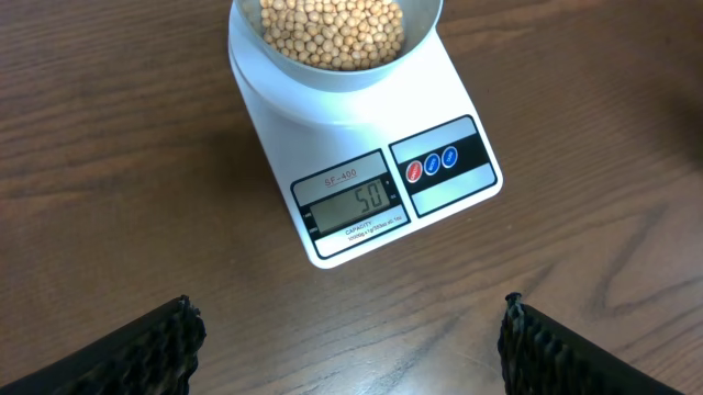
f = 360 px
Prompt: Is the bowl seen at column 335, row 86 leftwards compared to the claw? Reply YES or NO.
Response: YES.

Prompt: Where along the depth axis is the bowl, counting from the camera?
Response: Around 0.207 metres.

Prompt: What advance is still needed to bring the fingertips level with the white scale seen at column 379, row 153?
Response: Around 0.164 metres.

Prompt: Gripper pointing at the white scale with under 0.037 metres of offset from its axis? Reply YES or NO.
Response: YES.

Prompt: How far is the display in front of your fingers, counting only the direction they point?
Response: Around 0.146 metres.

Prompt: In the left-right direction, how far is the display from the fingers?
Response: Right: 0.006 metres.

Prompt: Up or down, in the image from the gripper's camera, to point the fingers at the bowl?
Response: Up.

